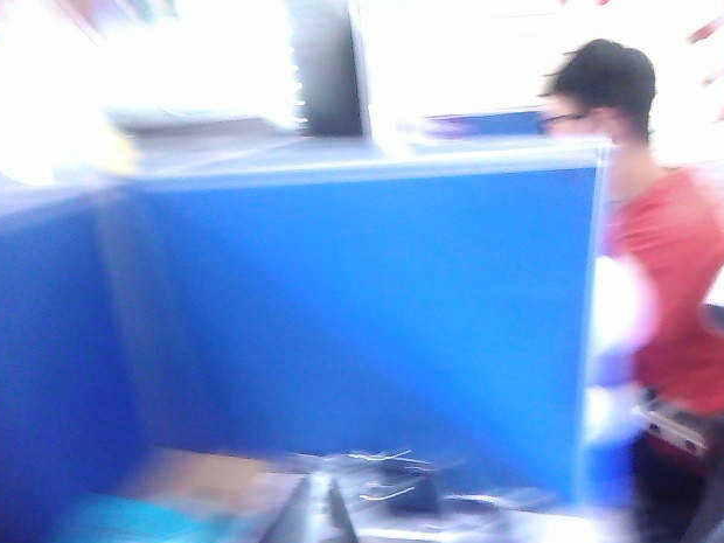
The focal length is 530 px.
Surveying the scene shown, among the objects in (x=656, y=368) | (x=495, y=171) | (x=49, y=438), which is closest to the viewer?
(x=495, y=171)

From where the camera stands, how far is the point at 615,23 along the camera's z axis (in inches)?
66.58

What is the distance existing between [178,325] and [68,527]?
251 millimetres

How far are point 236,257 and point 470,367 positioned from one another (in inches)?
11.61

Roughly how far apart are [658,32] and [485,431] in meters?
1.61

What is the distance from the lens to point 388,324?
0.60m

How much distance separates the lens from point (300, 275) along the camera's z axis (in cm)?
60.4

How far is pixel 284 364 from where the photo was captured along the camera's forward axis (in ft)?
2.14

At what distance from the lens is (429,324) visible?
0.58m

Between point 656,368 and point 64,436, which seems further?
point 656,368

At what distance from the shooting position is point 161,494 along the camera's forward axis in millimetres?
663

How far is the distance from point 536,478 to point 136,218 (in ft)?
1.83

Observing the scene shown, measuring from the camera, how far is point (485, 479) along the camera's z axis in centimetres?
63.2

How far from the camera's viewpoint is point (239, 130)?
946mm

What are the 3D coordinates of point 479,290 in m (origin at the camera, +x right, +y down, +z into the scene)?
(0.123, 0.020, 0.555)

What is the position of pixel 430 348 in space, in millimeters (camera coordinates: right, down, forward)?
(77, 87, 594)

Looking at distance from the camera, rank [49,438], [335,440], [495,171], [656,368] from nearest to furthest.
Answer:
[495,171]
[49,438]
[335,440]
[656,368]

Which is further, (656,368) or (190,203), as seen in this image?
(656,368)

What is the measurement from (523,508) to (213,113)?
781 millimetres

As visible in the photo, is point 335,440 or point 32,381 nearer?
point 32,381

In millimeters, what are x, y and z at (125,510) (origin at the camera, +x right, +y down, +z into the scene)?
(-281, 284, 636)

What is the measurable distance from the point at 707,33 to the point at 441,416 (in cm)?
165.5

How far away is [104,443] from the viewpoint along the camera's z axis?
649 mm
